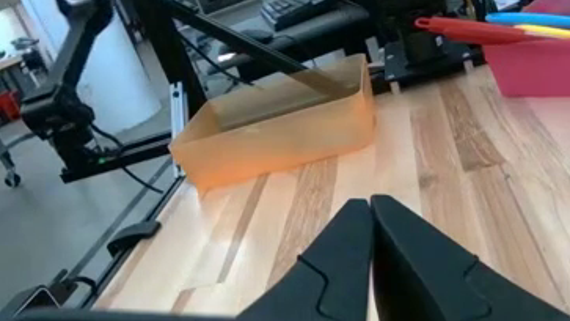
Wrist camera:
What's the distance to pixel 55,293 from the camera position in metres? Roughly is fine. Digits only. -> 0.49
Farther one, pixel 479,125 or pixel 427,104? -> pixel 427,104
Which object, pixel 222,38 or pixel 225,82, has more distance to the camera? -> pixel 225,82
please estimate depth for pixel 533,290
(in metres) Roughly is fine. Digits only. -> 0.32
Work out how far pixel 91,143 is from the camera's viewpoint. (in metres) Roughly is fine. Digits only. -> 0.95
